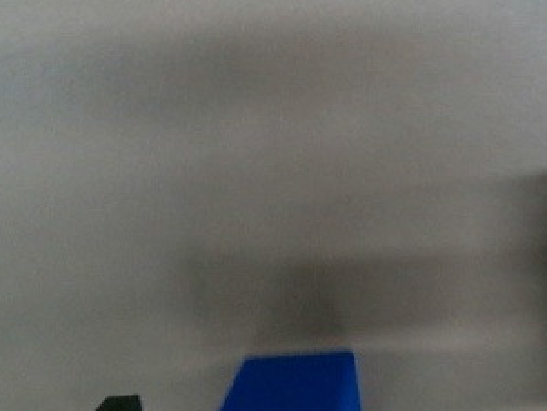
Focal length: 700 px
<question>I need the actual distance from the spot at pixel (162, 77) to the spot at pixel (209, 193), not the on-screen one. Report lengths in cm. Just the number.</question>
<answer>4.8</answer>
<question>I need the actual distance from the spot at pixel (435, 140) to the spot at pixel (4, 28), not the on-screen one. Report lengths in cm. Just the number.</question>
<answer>16.8</answer>
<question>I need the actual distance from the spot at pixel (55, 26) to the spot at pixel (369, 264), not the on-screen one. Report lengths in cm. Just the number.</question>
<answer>14.9</answer>
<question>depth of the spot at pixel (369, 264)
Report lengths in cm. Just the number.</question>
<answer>27.4</answer>
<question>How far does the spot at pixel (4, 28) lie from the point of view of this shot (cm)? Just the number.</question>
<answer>28.0</answer>
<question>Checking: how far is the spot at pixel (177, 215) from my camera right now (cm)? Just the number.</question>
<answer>28.5</answer>
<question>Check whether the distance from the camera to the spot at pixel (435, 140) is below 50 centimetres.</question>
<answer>Yep.</answer>
